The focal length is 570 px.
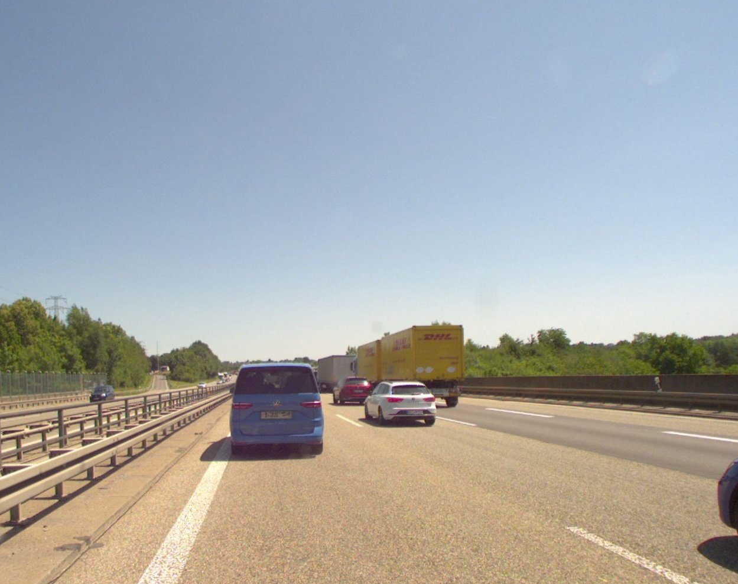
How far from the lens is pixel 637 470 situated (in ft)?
32.2

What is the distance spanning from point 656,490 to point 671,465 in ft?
8.36

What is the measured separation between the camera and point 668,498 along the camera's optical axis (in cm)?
755

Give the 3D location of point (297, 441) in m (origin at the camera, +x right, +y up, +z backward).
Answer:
(-1.35, -2.74, -10.52)

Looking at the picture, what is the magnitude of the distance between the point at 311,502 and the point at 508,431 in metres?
10.8

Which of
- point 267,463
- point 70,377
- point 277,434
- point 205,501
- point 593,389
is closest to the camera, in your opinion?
point 205,501

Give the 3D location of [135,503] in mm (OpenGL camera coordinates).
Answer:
(-2862, -2538, -6418)

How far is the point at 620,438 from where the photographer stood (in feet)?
47.6

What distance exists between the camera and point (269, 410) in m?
10.6

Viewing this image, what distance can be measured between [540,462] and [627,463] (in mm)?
1389

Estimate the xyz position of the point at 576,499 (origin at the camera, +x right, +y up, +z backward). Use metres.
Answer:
(2.47, -2.50, -7.32)

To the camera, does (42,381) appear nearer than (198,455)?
No

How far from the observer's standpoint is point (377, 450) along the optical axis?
11812mm

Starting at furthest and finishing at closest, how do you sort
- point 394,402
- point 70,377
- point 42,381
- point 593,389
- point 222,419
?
point 70,377, point 42,381, point 593,389, point 222,419, point 394,402

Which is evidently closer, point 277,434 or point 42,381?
point 277,434

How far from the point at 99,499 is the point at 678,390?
24583 mm

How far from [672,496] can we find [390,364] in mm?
26585

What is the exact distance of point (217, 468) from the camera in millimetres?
9150

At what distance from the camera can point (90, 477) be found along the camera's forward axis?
7.57 m

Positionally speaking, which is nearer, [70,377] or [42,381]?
[42,381]

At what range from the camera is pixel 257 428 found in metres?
10.5

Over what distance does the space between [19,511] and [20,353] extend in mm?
77344

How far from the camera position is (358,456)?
10.9 metres
